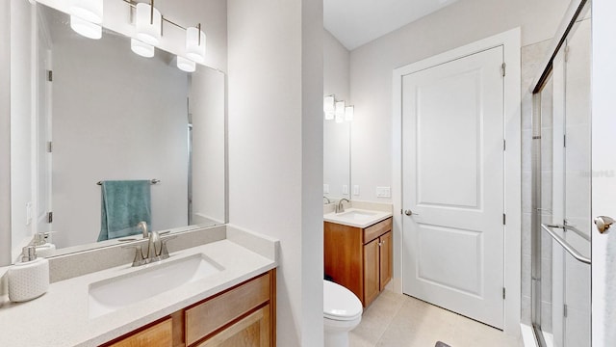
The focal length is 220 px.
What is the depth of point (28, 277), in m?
0.781
